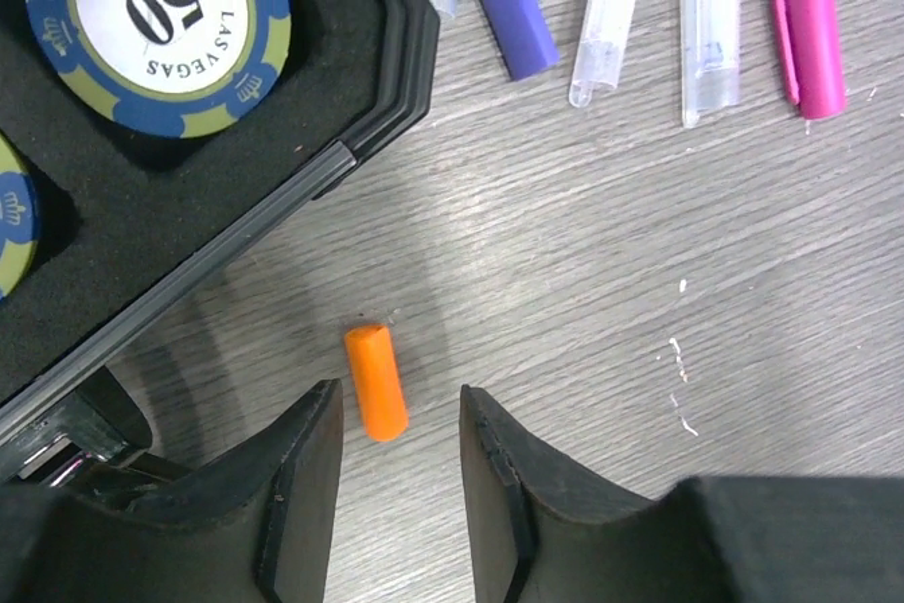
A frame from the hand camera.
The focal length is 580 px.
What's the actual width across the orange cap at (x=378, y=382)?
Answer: 0.014 meters
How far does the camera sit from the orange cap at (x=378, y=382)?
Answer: 0.160 meters
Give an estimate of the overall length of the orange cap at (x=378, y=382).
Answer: 0.036 meters
